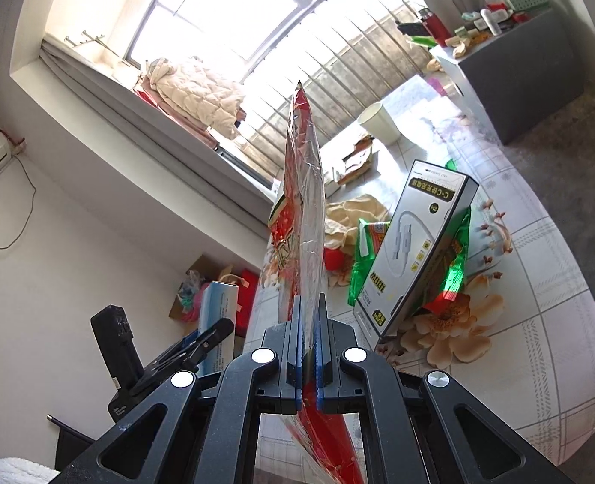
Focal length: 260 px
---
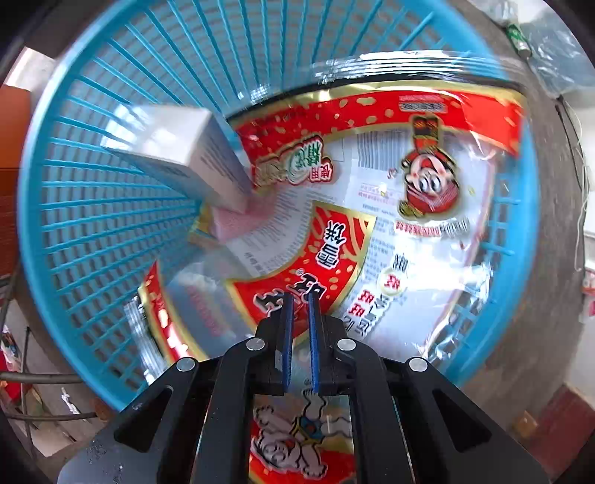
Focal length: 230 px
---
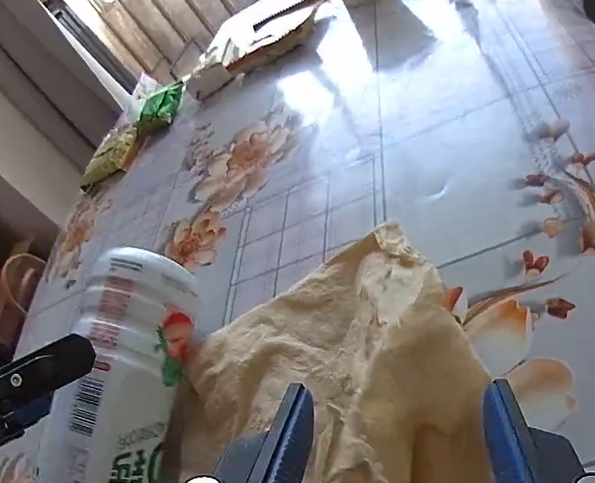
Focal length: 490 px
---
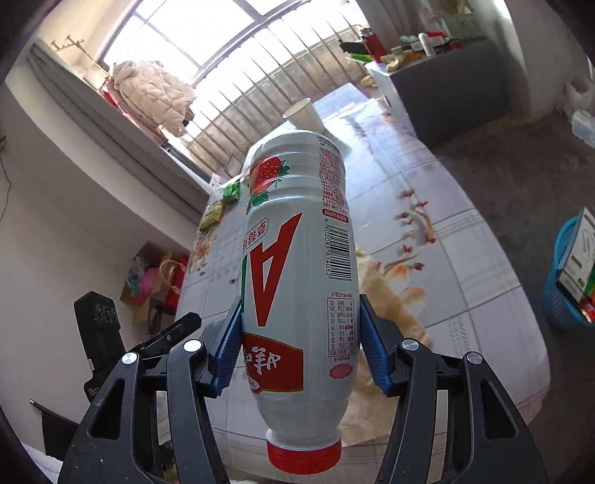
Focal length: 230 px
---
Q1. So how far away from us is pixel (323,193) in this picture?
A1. 0.4 feet

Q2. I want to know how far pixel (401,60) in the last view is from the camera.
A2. 2.0 feet

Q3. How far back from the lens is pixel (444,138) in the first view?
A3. 1.3 feet

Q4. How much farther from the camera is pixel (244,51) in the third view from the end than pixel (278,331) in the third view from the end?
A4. 0.1 feet

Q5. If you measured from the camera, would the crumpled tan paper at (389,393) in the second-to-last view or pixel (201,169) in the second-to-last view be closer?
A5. the crumpled tan paper at (389,393) in the second-to-last view

